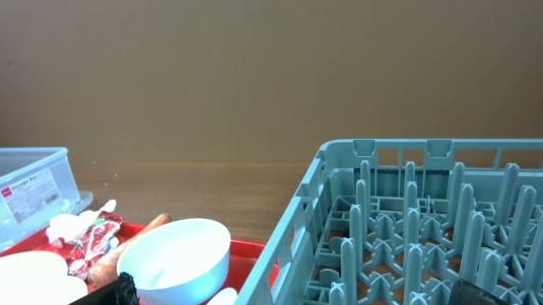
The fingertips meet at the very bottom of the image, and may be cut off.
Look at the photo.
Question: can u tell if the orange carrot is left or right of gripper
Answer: Left.

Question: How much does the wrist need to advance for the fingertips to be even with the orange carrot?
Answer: 21.1 centimetres.

